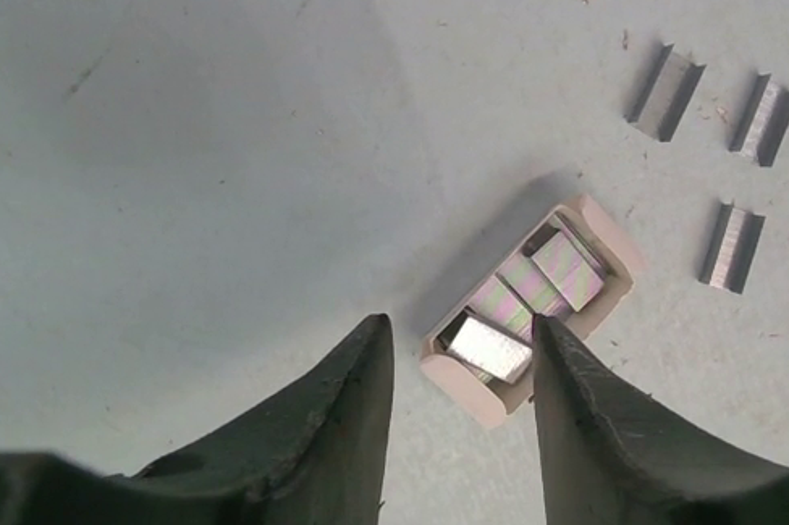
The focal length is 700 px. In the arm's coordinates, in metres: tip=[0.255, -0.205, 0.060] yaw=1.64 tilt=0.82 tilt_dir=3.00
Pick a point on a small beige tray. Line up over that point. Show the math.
Small beige tray: pixel (495, 398)
Spot straight below the gripper: (420, 293)
Error right in the picture: about 0.017 m
Error up in the picture: about -0.027 m
Picture right, in the arm's axes = (cos(yaw), sin(yaw)) = (cos(1.64), sin(1.64)) = (-0.069, 0.998)
Picture up, in the arm's axes = (-sin(yaw), cos(yaw)) = (-0.998, -0.069)
Move = error right * picture right + error up * picture up = 0.017 * (-0.069, 0.998) + (-0.027) * (-0.998, -0.069) = (0.026, 0.019) m
Target = tip + move = (0.255, -0.205) + (0.026, 0.019) = (0.281, -0.186) m
Length of the move = sqrt(0.026^2 + 0.019^2) = 0.032 m
Lined up to begin with (within 0.02 m)? 0.032 >= 0.02, so no
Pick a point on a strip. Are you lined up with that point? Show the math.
Strip: pixel (738, 231)
Spot straight below the gripper: (420, 293)
Error right in the picture: about 0.102 m
Error up in the picture: about 0.016 m
Picture right, in the arm's axes = (cos(yaw), sin(yaw)) = (cos(1.64), sin(1.64)) = (-0.069, 0.998)
Picture up, in the arm's axes = (-sin(yaw), cos(yaw)) = (-0.998, -0.069)
Move = error right * picture right + error up * picture up = 0.102 * (-0.069, 0.998) + 0.016 * (-0.998, -0.069) = (-0.023, 0.101) m
Target = tip + move = (0.255, -0.205) + (-0.023, 0.101) = (0.232, -0.104) m
Length of the move = sqrt((-0.023)^2 + 0.101^2) = 0.104 m
Lined up (within 0.02 m)? 0.104 >= 0.02, so no
